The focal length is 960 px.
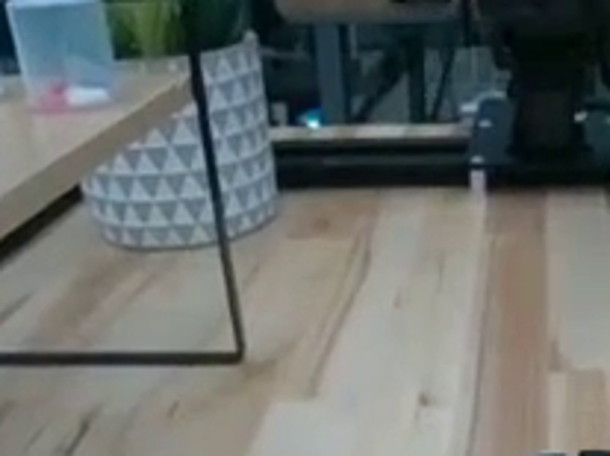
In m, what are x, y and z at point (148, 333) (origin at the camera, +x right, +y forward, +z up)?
(-0.083, 0.545, -0.060)

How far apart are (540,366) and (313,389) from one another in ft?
0.369

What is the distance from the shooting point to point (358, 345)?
1.657ft

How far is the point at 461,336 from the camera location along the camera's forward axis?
0.499m

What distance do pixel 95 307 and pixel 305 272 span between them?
0.124 meters

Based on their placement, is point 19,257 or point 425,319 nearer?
point 425,319

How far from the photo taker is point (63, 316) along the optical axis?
1.900 ft

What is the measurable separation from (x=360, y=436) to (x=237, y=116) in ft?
1.005

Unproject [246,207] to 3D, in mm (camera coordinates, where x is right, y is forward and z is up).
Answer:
(-38, 685, 13)

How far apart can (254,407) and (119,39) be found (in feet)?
0.926

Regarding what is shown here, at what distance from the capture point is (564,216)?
663 millimetres

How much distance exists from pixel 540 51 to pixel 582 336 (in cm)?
28.5

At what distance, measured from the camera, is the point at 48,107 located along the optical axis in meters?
0.393

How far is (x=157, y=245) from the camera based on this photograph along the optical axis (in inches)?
26.37

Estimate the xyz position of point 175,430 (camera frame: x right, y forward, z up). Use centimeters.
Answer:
(-5.7, 44.5, -9.3)

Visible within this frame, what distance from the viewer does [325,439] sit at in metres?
0.421

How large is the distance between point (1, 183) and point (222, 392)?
0.196 meters

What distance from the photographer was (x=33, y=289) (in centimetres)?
62.3

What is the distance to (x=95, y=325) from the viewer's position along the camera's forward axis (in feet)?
1.854
